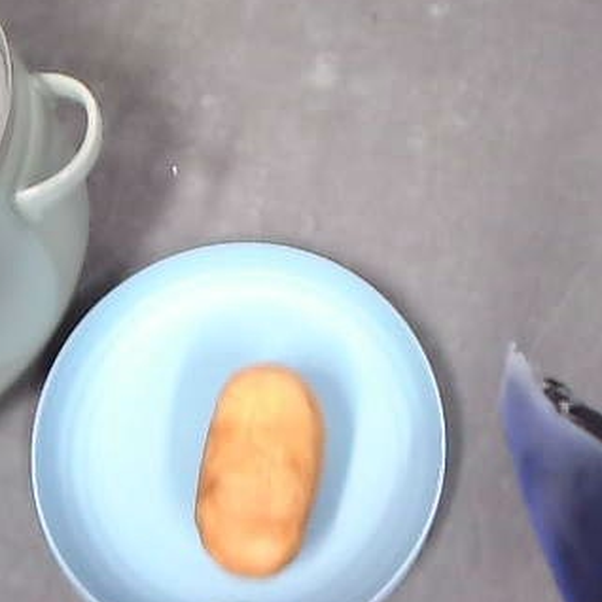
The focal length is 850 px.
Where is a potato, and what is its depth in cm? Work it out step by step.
Position in the image: (260, 466)
Edges: (243, 577), (278, 366)
Apparent size = sqrt((278 - 243)^2 + (577 - 366)^2) = 214 px
True size: about 9.1 cm
Distance = focal length * true size / apparent size = 850 * 9.1 / 214 = 36.1 cm
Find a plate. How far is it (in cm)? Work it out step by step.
Position in the image: (116, 421)
Edges: (30, 451), (446, 440)
Apparent size = sqrt((446 - 30)^2 + (451 - 440)^2) = 416 px
True size: about 20.1 cm
Distance = focal length * true size / apparent size = 850 * 20.1 / 416 = 41.1 cm
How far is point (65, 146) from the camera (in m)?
0.424
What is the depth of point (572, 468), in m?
0.111
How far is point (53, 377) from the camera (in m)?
0.436
